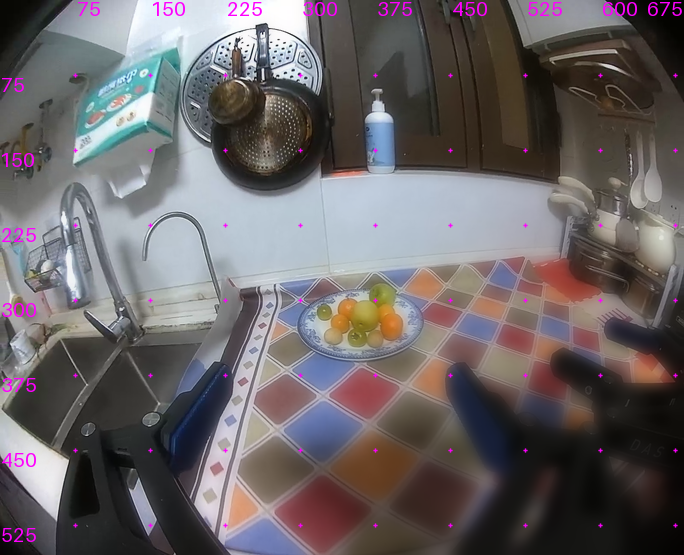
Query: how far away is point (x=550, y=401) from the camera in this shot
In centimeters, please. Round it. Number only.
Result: 24
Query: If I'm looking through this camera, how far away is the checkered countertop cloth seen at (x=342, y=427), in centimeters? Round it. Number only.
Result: 28
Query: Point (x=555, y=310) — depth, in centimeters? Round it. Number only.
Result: 42
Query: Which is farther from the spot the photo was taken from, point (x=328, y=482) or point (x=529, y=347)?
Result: point (x=529, y=347)
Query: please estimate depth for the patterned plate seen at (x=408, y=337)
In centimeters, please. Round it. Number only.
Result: 40
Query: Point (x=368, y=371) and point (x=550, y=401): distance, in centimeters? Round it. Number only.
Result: 27
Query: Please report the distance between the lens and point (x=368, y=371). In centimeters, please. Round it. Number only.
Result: 36
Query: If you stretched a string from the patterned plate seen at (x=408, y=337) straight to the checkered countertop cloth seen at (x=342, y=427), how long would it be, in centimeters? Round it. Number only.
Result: 18
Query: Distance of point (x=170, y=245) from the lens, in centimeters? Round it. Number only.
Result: 50
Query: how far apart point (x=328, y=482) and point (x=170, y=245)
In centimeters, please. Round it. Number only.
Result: 56
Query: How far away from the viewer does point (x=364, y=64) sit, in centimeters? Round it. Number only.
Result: 44
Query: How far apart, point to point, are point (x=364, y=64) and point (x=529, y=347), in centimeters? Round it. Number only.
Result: 67
